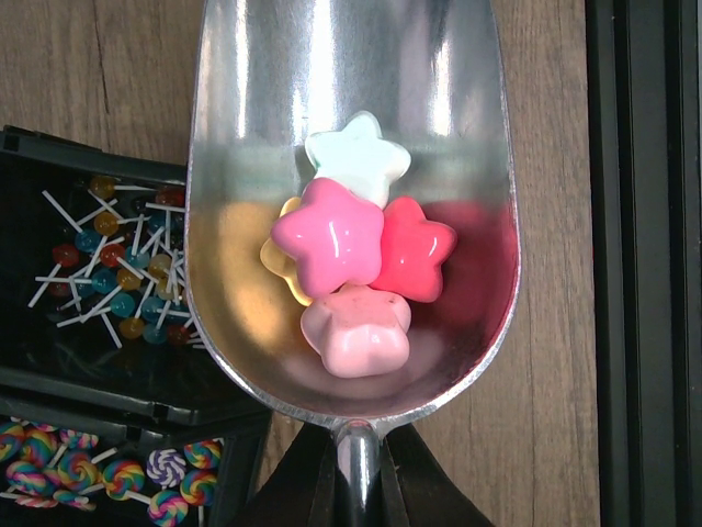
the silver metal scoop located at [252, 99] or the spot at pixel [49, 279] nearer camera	the silver metal scoop located at [252, 99]
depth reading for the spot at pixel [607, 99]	25.9 centimeters
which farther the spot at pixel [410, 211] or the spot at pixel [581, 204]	the spot at pixel [581, 204]
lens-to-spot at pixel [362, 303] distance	8.9 centimeters
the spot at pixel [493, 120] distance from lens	8.2 centimeters
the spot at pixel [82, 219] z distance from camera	26.9 centimeters
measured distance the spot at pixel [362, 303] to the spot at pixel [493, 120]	4.4 centimeters
